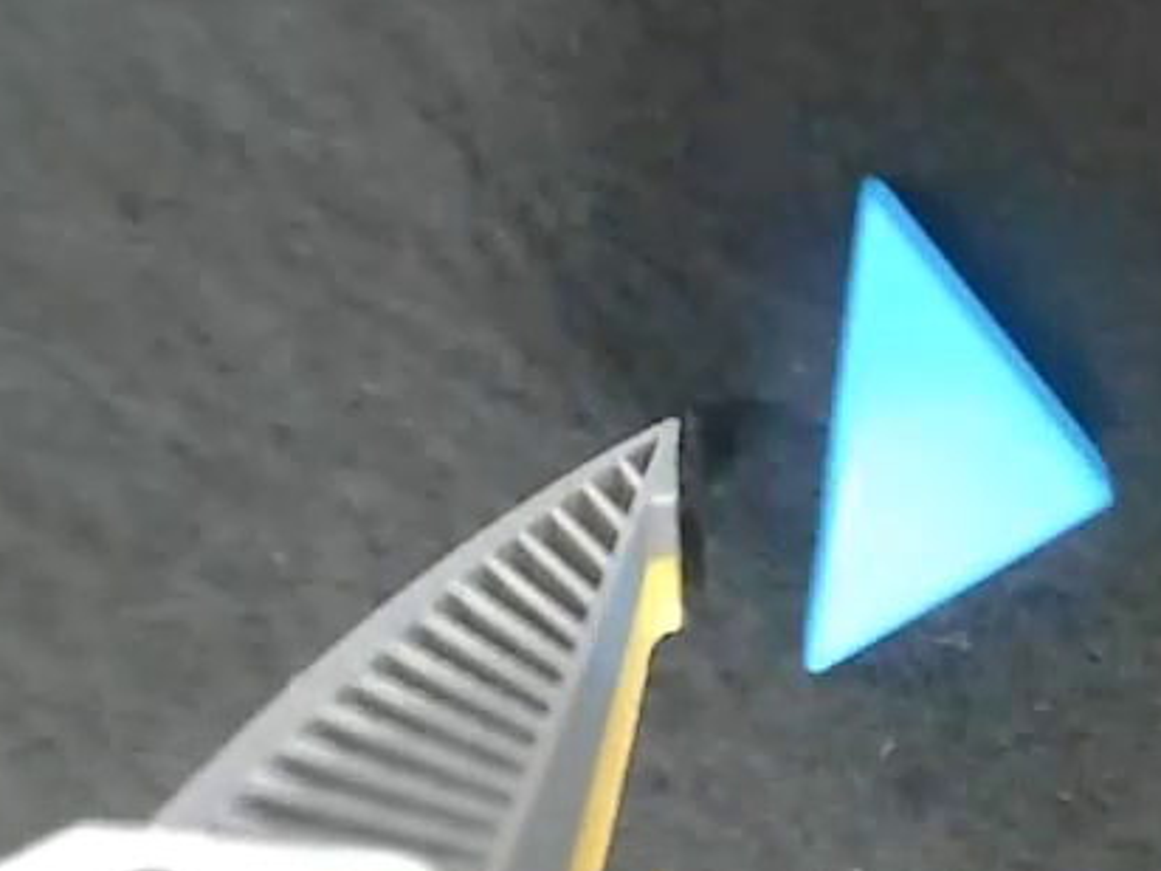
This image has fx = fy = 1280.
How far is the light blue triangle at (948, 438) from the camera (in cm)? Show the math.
Physical span ≈ 2.4 cm
Edge pixels: (830, 425), (1099, 456)
Span in pixels = √((1099 − 830)² + (456 − 425)²) = 271 px
Distance from the camera = focal length × physical span / span in pixels = 1280 × 2.4 / 271 = 11.3 cm
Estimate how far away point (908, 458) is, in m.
0.112
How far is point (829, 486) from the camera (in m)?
0.117
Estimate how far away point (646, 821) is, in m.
0.137
